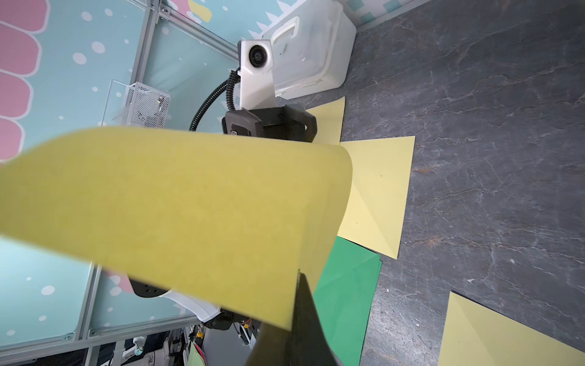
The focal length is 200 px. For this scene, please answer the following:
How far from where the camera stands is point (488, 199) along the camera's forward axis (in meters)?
0.258

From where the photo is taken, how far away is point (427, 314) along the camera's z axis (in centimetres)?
28.7

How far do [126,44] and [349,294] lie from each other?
876 mm

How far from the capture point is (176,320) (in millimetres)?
823

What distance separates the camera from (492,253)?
0.812 feet

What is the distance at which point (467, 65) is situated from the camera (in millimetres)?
301

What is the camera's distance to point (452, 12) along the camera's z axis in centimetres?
32.9

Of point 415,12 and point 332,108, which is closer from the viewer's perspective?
point 415,12

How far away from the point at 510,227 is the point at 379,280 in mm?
185

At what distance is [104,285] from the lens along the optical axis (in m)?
0.683

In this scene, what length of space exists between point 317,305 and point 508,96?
17.70 inches

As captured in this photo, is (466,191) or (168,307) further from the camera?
(168,307)

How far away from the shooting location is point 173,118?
724mm

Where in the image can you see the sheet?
(189,196)

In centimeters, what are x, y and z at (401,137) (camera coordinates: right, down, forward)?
(19.9, -6.5, 36.0)

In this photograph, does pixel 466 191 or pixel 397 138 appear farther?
pixel 397 138

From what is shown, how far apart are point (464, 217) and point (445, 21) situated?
29.5 cm

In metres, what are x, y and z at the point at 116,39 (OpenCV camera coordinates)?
(-0.512, -0.383, 0.610)
